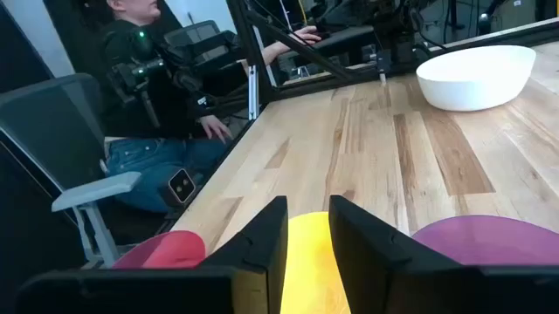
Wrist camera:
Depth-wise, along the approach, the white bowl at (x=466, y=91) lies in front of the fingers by 32 cm.
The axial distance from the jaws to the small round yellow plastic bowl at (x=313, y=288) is 10 cm.
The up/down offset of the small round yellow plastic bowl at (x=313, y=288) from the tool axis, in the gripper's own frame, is 14 cm down.
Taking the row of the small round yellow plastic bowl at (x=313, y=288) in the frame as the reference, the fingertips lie above it.
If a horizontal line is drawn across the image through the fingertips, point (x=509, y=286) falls below it.
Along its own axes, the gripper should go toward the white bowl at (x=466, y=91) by 25 cm right and 1 cm up.
